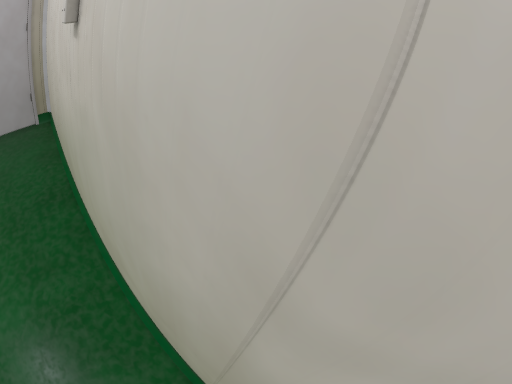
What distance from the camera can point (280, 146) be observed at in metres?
0.174

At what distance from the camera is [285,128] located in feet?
0.544

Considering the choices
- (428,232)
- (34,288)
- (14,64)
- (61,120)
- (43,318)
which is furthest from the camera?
(14,64)

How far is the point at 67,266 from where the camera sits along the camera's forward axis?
108.2 cm

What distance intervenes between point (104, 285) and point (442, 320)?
4.567ft

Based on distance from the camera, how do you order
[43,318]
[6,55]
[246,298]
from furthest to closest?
[6,55] > [43,318] > [246,298]

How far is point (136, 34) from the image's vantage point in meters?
0.263

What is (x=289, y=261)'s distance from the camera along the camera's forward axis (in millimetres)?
207

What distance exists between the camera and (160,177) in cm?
32.8

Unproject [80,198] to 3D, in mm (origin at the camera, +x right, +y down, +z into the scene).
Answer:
(-1131, 42, 1343)

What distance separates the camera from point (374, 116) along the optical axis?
0.408 ft

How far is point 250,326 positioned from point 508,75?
35.6cm

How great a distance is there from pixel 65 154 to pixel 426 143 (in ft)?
6.931

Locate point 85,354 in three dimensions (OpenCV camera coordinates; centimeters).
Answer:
(-77.2, 73.6, 78.0)

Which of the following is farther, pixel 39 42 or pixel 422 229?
pixel 39 42

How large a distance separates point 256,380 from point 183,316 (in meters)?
0.227

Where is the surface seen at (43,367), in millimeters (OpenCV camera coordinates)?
(-961, 793, 636)

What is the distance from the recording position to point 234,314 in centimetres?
32.1

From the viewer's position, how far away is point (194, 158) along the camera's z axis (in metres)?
0.253

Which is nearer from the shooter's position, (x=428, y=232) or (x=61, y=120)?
(x=428, y=232)

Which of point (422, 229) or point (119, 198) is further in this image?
point (119, 198)

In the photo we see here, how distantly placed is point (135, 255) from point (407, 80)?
707mm

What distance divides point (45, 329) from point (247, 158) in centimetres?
135.5
